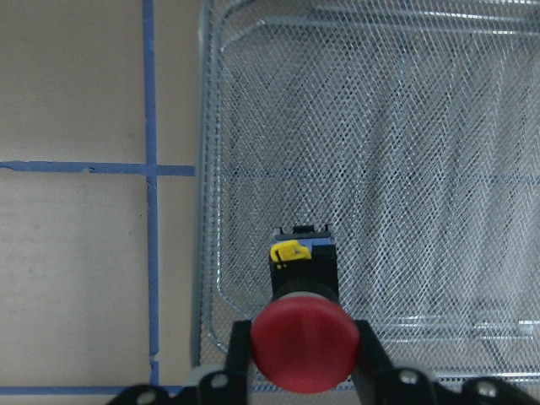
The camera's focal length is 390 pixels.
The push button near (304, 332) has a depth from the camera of 0.138 m.
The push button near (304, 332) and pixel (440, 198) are 0.294 m apart.
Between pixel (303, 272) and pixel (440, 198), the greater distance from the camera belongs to pixel (440, 198).
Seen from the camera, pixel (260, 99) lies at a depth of 0.366 m.
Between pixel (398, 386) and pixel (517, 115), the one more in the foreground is pixel (398, 386).
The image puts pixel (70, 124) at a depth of 0.366 m.
